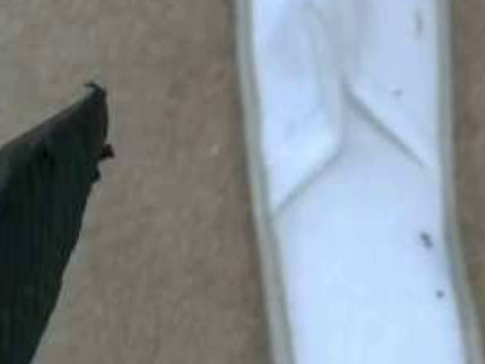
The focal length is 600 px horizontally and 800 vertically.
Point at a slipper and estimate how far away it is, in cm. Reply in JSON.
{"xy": [343, 37], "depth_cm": 28.2}
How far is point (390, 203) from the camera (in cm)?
25.6
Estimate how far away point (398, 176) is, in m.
0.262
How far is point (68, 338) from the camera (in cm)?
25.0
